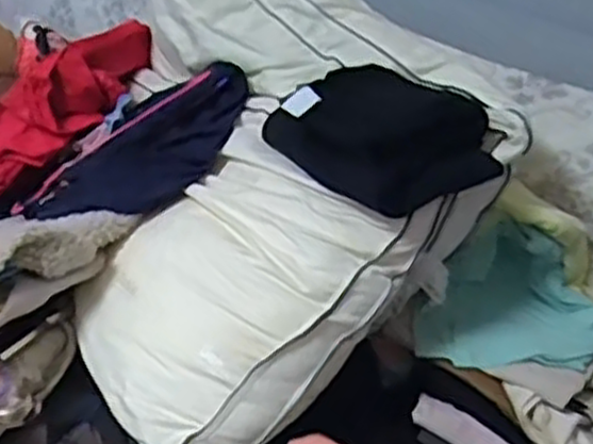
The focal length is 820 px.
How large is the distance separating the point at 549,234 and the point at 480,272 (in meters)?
0.124

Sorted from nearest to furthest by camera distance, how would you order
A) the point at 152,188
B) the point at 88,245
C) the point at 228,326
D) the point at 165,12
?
the point at 228,326
the point at 88,245
the point at 152,188
the point at 165,12

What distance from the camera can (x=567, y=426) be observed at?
0.883 meters

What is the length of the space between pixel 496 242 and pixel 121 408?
50.5cm

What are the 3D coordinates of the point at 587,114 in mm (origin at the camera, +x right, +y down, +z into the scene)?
(358, -132, 1010)

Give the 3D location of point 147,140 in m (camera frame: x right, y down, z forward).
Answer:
(-0.194, -0.106, 1.062)

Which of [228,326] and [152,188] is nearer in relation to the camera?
[228,326]

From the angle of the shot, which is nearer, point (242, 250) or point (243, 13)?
point (242, 250)

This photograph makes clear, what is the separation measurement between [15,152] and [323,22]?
1.568 ft

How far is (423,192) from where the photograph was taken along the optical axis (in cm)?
82.3

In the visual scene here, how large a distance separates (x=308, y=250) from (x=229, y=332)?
0.115 meters

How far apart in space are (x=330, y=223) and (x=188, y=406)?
22.9 cm

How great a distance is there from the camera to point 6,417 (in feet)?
2.335

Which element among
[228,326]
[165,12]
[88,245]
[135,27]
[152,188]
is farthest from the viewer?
[135,27]

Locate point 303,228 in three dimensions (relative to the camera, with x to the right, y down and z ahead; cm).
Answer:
(0.8, 0.7, 84.1)

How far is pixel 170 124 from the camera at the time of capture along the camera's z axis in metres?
1.055

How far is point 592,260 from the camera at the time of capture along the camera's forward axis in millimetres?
971

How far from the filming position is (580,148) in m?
0.985

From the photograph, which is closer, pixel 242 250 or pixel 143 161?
pixel 242 250

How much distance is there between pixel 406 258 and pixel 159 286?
25.8cm

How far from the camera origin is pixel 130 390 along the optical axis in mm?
807

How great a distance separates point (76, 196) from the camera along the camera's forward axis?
101.9 centimetres

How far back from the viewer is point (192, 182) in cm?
96.2
